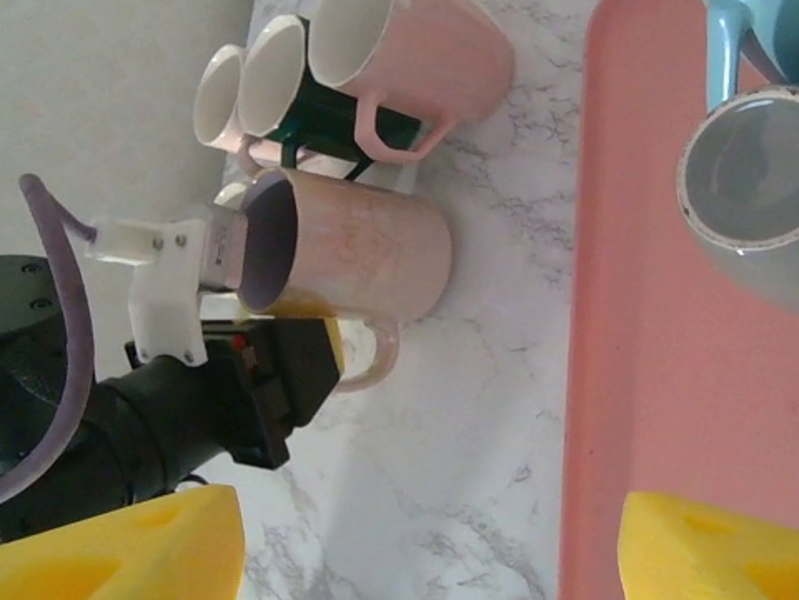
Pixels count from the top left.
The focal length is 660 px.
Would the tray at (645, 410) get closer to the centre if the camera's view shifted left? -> no
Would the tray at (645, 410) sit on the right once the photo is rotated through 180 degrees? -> no
